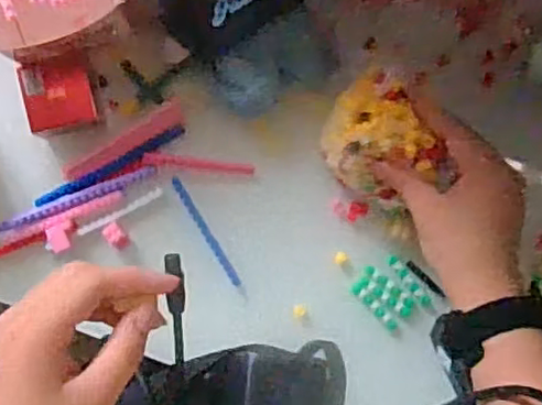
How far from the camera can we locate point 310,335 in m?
0.583

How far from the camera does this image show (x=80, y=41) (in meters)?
0.543

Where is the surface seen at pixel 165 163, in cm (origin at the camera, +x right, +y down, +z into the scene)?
(-8.7, -3.2, 58.1)

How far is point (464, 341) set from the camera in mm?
481

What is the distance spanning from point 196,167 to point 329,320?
166 millimetres

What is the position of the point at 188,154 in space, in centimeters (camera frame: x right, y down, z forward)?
(-6.8, -3.9, 58.2)

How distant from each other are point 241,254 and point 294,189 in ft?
0.223

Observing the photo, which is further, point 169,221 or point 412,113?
point 169,221

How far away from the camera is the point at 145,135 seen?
580mm

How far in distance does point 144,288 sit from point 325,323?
0.894ft

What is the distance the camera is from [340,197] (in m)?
0.589

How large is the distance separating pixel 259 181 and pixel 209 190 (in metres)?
0.041

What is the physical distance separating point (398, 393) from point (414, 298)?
77 millimetres

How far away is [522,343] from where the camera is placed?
1.482ft

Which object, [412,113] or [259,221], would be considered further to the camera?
[259,221]

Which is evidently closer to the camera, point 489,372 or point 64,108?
point 489,372

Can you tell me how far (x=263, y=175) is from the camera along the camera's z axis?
1.928 ft

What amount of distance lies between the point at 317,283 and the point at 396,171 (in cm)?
11.9

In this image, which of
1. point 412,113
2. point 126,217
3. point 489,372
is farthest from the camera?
point 126,217

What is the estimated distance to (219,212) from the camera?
586mm

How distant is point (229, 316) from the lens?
0.583m

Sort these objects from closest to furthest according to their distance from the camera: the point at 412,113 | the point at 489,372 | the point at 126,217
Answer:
the point at 489,372
the point at 412,113
the point at 126,217

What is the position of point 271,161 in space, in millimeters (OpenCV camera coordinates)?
(-1, -32, 586)
